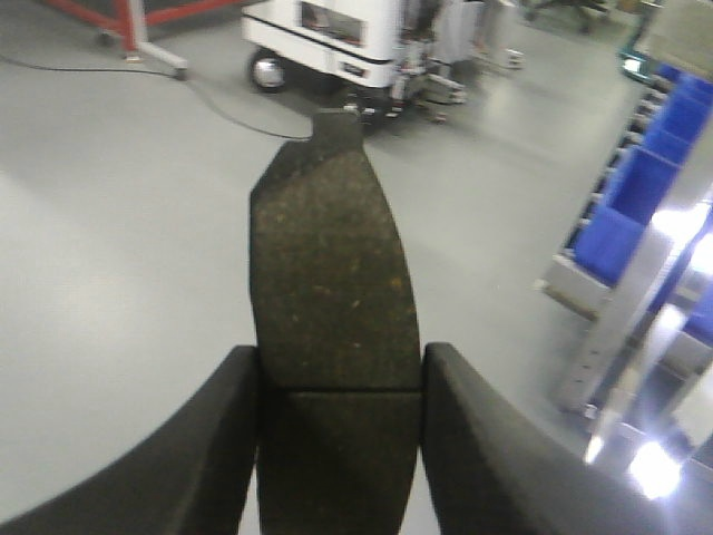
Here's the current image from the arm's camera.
> Which one is farther, camera-wise: pixel (145, 55) or pixel (539, 186)?
a. pixel (145, 55)
b. pixel (539, 186)
a. pixel (145, 55)
> Which one is farther, camera-wise: pixel (67, 351) or pixel (643, 284)?
a. pixel (643, 284)
b. pixel (67, 351)
b. pixel (67, 351)
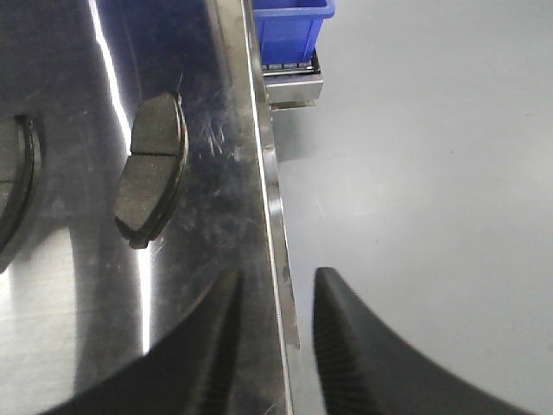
> Which one is farther, camera-wise: pixel (518, 67) or pixel (515, 341)?
a. pixel (515, 341)
b. pixel (518, 67)
b. pixel (518, 67)
> Which one is farther, camera-wise: pixel (123, 124) or pixel (539, 378)?
a. pixel (123, 124)
b. pixel (539, 378)
b. pixel (539, 378)
